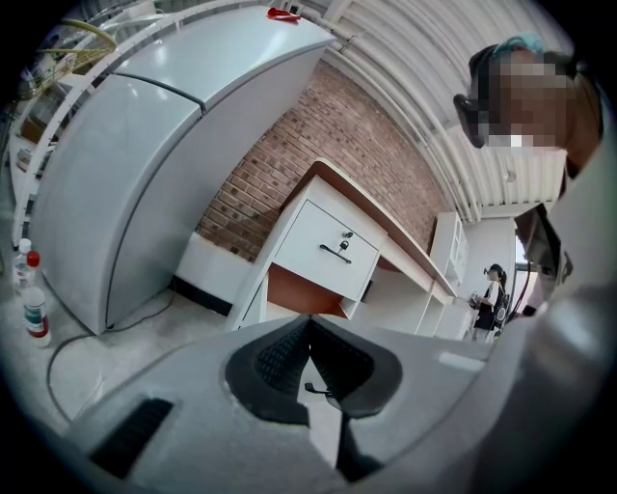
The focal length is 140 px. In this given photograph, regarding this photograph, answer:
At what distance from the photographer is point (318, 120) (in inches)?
38.80

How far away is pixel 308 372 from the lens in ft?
1.309

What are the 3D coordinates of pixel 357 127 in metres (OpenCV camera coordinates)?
(0.454, -1.096, 1.136)

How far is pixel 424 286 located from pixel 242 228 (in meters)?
1.081

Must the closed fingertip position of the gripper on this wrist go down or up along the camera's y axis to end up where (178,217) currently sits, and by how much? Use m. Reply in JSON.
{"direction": "up", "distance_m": 0.149}

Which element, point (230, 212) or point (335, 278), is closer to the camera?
point (335, 278)

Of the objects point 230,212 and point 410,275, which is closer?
point 410,275

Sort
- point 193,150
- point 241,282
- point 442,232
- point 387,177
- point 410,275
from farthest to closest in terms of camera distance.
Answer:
point 442,232 > point 387,177 > point 241,282 > point 410,275 > point 193,150

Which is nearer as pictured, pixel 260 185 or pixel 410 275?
pixel 410 275

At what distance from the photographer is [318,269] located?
1.315ft

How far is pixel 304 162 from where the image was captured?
3.135 feet

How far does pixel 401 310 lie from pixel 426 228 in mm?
1434

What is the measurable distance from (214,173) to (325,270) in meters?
0.616

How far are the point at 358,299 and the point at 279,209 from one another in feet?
2.297

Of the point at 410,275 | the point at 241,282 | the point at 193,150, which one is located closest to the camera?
the point at 193,150

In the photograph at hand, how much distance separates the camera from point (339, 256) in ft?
1.335

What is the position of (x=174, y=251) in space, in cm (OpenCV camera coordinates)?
(-62.7, 4.1, 52.7)

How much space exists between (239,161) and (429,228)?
2.248 meters

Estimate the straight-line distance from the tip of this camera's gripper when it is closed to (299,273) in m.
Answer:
0.275

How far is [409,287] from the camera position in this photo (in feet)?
2.577

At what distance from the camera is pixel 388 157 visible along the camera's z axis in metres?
1.296

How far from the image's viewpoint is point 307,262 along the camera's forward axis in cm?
38.8

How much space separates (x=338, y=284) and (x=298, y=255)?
158 millimetres

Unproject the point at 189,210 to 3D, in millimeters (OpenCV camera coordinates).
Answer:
(-509, -135, 505)

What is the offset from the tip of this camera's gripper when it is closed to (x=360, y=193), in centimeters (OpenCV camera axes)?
(13.2, -19.0, 27.0)

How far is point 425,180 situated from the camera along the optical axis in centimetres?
161.8

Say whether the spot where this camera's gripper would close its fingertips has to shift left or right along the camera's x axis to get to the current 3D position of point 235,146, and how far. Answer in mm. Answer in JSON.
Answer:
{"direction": "left", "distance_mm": 348}
